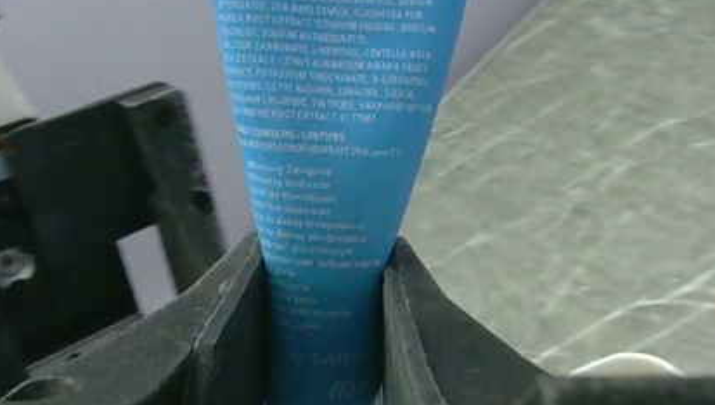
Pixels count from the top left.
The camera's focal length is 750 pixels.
Checking: how far is pixel (78, 165) from my camera right now? Use mm. Answer in a sentence.
Answer: The picture puts pixel (78, 165) at a depth of 254 millimeters.
Which is at less depth: pixel (712, 215) or pixel (90, 85)? Answer in a sentence.
Answer: Between pixel (712, 215) and pixel (90, 85), the one more in the foreground is pixel (712, 215).
Find the depth of pixel (367, 369). Use mm. Answer in a sentence.
Answer: The range from the camera to pixel (367, 369) is 129 millimeters.
How far back from the lens is pixel (620, 142)? Use mm. Answer in a sentence.
Answer: The estimated depth of pixel (620, 142) from the camera is 596 millimeters.
is the camera less than 300 millimeters away from pixel (611, 63)
Answer: No
Find the distance between pixel (108, 279) and the camera. Use mm. Answer in a sentence.
Answer: By my estimate, pixel (108, 279) is 276 millimeters from the camera.
Determine the distance from pixel (620, 142) to pixel (611, 63). Use mm. Answer in a sentence.
Answer: Going straight from pixel (620, 142) to pixel (611, 63) covers 100 millimeters.
